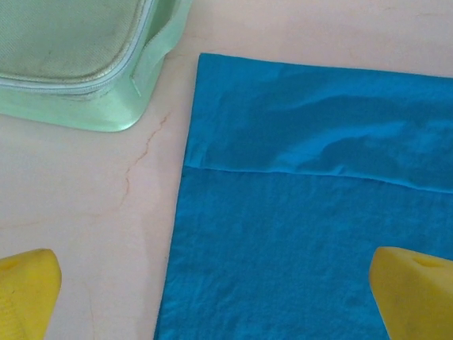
Question: Which way should I jog the tool to line it up with the pale green zip case at column 50, row 30, left or right? Tell me briefly.
Answer: Left, that's it.

Question: Determine the axial distance between the fingertips and the pale green zip case at column 50, row 30. Tell me briefly.
Answer: 7.0 in along the approach axis.

